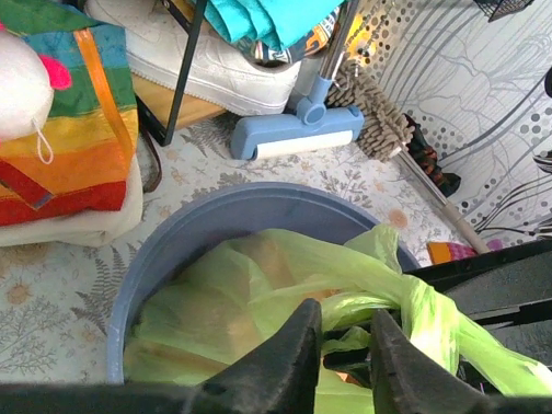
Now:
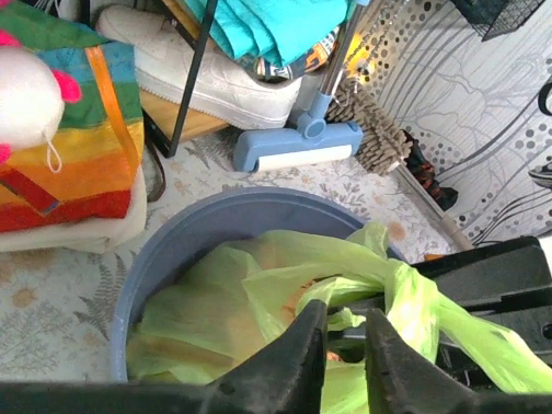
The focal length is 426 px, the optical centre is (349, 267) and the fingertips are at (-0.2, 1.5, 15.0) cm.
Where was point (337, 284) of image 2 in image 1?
[348, 301]
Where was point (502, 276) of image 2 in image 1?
[520, 285]
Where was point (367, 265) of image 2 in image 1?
[381, 281]
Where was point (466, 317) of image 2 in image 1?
[490, 346]
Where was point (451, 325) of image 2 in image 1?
[475, 356]
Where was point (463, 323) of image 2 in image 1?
[488, 355]
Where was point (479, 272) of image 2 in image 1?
[496, 281]
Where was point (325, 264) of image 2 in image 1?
[335, 279]
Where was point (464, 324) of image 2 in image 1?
[489, 356]
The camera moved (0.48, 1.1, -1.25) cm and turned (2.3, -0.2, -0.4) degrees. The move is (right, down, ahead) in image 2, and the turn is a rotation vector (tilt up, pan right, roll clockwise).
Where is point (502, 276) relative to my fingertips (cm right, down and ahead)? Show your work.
In image 1: (520, 285)
Lens distortion: small
Without the rotation = (520, 285) rotated by (-2.3, 0.2, 0.4) degrees = (522, 303)
Parallax in y = 303 - 276 = 27 px
Pixels from centre = 303 - 267 = 36 px
Depth = (focal length × move down - pixels from centre × move ahead) / parallax = (426 × 1.1 - 36 × (-1.25)) / 27 = (468.6 - (-45)) / 27 = 513.6 / 27 = 19.0 cm
Right of the camera = (x - centre x) × depth / focal length = (502 - 349) × 19.0 / 426 = 6.8 cm
Down from the camera = (y - centre y) × depth / focal length = (276 - 267) × 19.0 / 426 = 0.4 cm
From the fingertips = (right, down, depth) - fingertips = (6.8, 0.4, 19.0) - (-0.2, 1.5, 15.0) = (7.0, -1.1, 4.0) cm
Between the fingers? no
